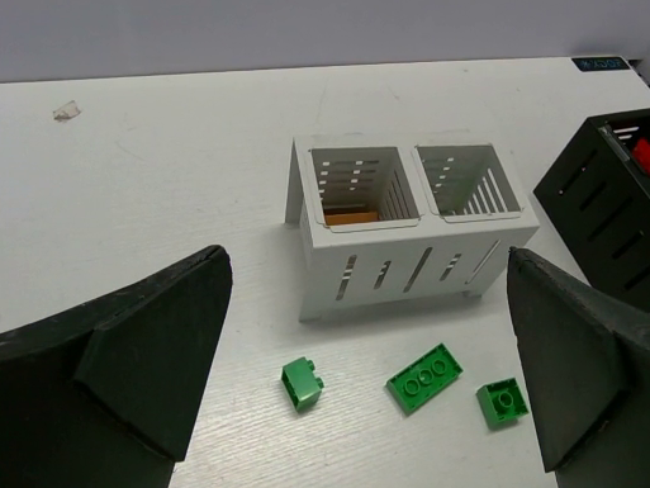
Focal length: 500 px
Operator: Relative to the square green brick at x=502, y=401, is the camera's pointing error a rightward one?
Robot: No
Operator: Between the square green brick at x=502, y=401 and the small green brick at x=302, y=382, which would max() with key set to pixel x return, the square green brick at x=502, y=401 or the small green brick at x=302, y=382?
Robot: The square green brick
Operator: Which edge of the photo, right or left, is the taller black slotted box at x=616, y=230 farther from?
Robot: Left
